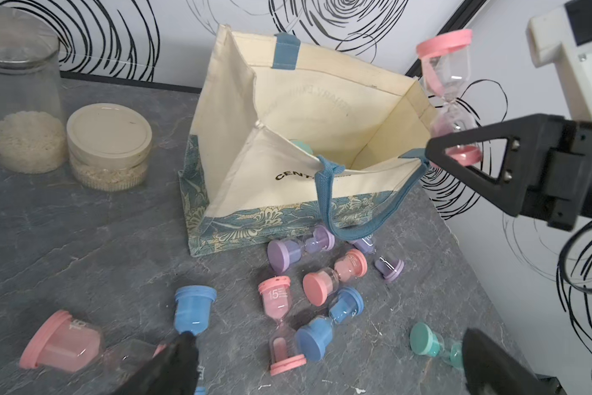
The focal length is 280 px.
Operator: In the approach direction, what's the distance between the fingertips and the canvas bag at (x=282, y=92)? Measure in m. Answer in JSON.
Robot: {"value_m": 0.317}
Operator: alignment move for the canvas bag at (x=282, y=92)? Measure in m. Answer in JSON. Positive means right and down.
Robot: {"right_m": -0.061, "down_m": -0.012}
